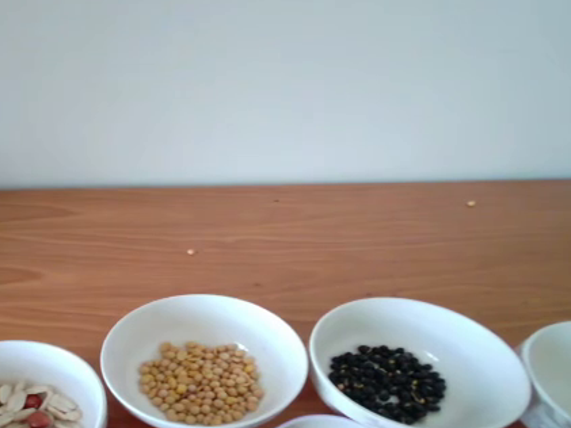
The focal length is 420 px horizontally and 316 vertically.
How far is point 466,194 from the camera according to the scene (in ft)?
1.878

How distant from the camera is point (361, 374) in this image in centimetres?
27.4

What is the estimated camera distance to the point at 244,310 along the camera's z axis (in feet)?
0.854

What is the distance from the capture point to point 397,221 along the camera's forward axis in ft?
1.610

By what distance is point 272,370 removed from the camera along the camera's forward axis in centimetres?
25.3

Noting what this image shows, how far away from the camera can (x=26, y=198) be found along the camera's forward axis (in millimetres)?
428

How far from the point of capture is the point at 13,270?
0.326 m

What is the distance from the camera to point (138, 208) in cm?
44.2
